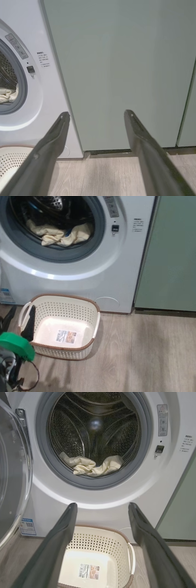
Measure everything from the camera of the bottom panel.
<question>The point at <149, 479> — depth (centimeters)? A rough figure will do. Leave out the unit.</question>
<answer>44</answer>
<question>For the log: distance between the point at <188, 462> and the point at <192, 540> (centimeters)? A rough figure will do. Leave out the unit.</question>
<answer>45</answer>
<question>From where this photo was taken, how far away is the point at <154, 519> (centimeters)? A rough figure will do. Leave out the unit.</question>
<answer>53</answer>
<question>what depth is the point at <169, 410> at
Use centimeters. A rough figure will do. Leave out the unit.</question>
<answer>32</answer>
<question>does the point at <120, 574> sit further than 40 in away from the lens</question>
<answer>nope</answer>
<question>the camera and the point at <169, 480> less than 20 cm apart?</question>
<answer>nope</answer>
